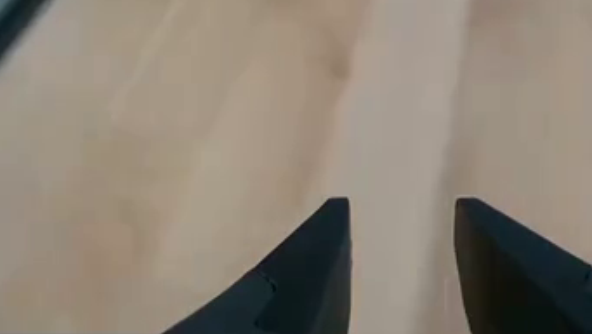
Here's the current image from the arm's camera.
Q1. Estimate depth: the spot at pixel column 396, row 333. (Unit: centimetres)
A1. Around 18.1 cm.

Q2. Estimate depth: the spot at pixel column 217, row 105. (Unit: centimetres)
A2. Around 23.6 cm.

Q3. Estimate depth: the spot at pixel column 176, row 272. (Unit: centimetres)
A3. Around 19.9 cm.

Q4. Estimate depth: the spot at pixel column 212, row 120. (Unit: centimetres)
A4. Around 23.2 cm.

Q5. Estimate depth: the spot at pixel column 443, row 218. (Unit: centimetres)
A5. Around 20.0 cm.

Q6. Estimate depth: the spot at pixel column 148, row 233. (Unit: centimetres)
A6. Around 20.8 cm.

